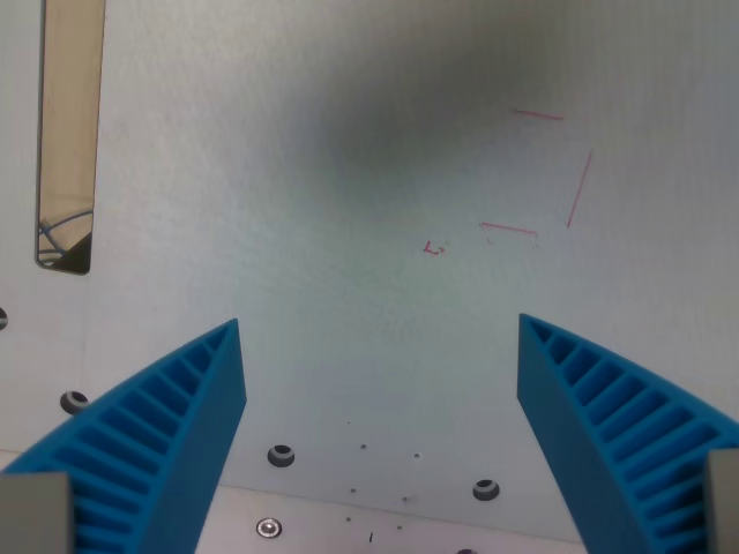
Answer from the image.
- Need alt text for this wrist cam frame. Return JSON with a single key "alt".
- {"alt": "Two blue ribbed gripper fingers over a bare pale metallic surface with faint red marks and a few holes"}
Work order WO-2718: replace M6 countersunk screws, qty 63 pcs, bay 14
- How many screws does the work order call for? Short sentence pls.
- The work order calls for 63 pcs.
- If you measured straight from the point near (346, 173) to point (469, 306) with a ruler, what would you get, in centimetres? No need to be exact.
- It's about 11cm.
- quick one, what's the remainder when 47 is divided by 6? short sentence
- The remainder is 5.
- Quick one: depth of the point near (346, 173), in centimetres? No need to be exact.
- Close to 39cm.
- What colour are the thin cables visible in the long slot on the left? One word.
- Blue
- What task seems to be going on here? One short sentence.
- No clear task is visible; the open gripper is just above an empty work surface.
